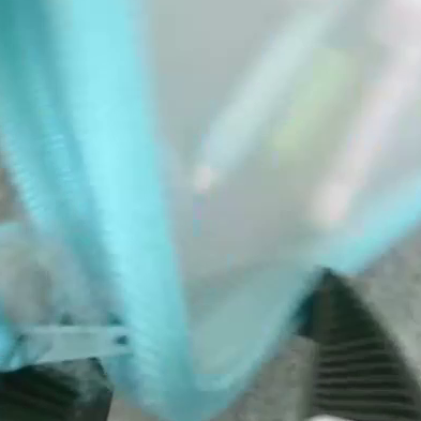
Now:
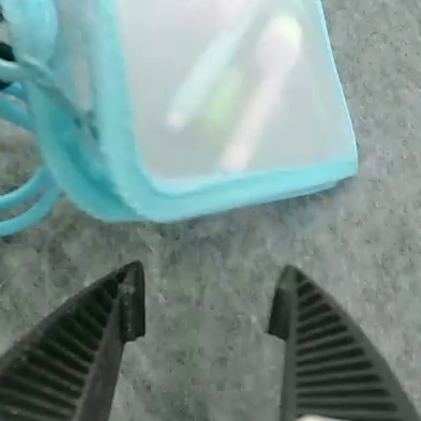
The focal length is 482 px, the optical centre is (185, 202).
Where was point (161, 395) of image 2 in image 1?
hidden
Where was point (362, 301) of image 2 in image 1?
[418, 243]
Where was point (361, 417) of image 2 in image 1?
on the gripper
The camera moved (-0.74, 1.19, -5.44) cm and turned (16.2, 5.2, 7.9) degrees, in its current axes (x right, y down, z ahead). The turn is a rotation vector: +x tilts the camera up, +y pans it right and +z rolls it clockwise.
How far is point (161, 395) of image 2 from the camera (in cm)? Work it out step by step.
In image 1: hidden, so can't triangulate
Estimated depth ≈ 20.1 cm
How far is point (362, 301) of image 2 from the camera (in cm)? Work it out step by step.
In image 1: (418, 243)
Lens distortion: small
Without the rotation = (418, 243) rotated by (-16.2, -5.2, -7.9) degrees = (390, 351)
Shift in y = 351 − 301 = 50 px
Pixels from centre = 351 − 202 = 149 px
Depth = (focal length × move down − pixels from centre × move ahead) ÷ shift = (482 × 1.19 − 149 × (-5.44)) ÷ 50 = (573.58 − (-810.56)) ÷ 50 = 1384.14 ÷ 50 = 27.7 cm
